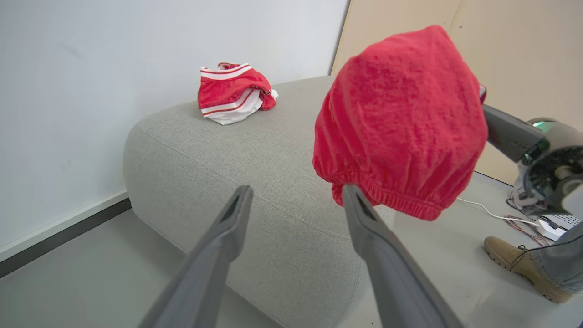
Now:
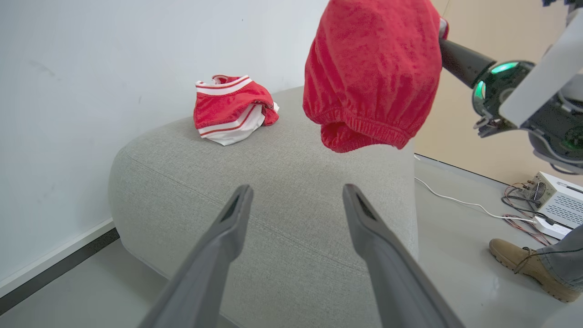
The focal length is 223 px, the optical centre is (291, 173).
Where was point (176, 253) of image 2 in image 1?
[176, 215]
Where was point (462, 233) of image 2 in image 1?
[458, 229]
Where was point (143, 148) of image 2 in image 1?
[153, 124]
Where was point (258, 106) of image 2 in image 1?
[256, 91]
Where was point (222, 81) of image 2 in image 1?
[225, 68]
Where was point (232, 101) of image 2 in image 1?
[232, 85]
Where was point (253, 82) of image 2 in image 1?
[252, 69]
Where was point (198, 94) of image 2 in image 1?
[202, 78]
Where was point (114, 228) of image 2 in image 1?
[127, 198]
